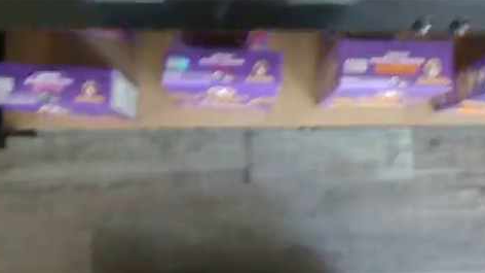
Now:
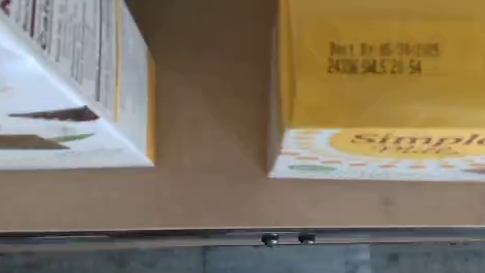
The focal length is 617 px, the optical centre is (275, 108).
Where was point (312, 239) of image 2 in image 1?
[468, 28]
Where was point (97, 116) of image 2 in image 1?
out of view
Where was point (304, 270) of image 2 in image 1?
[346, 154]
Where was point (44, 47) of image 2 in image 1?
out of view
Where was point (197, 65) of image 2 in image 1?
out of view
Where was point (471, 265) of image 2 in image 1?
out of view
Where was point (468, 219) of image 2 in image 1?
out of view
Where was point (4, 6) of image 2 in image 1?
out of view
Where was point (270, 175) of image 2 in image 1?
out of view
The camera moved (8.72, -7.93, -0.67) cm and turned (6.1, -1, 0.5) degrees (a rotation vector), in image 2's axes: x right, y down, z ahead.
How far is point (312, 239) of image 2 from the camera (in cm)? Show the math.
In image 1: (468, 28)
Lens distortion: small
With the camera's turn undone = (468, 28) rotated by (-6.1, 1, -0.5) degrees = (478, 92)
Disparity in x = 478 − 312 = 166 px
Pixels from centre = 478 − 275 = 203 px
Depth = (focal length × move right − pixels from centre × move ahead) / disparity = (617 × 8.72 − 203 × (-0.67)) / 166 = (5380.24 − (-136.01)) / 166 = 5516.25 / 166 = 33.2 cm
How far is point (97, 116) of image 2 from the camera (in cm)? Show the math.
In image 1: out of view, so can't triangulate
Depth by eye ≈ 18.5 cm
